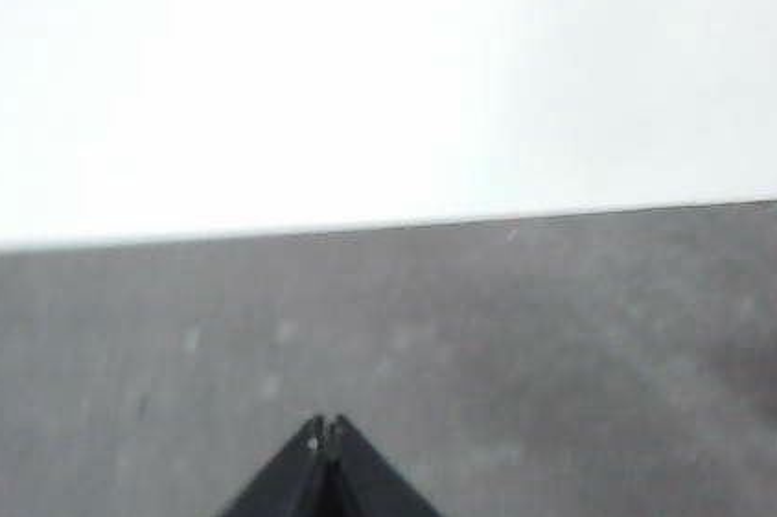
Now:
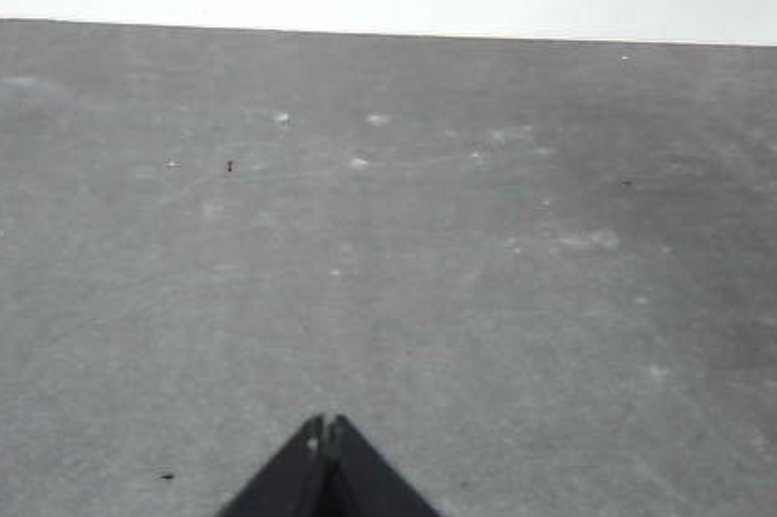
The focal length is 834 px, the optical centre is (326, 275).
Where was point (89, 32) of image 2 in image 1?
out of view
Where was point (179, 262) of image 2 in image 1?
out of view
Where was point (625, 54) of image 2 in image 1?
[510, 232]
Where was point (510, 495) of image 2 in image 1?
out of view
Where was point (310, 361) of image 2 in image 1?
out of view
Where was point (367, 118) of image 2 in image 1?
[275, 332]
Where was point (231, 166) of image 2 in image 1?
[144, 401]
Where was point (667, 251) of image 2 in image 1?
[570, 454]
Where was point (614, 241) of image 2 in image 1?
[520, 450]
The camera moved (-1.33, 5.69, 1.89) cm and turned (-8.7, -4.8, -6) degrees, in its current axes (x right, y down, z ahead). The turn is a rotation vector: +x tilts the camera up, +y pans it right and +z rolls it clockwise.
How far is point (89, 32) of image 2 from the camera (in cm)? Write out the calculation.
In image 1: out of view, so can't triangulate
Estimated depth ≈ 70.3 cm
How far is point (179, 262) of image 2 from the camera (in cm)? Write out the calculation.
In image 1: out of view, so can't triangulate
Estimated depth ≈ 40.5 cm
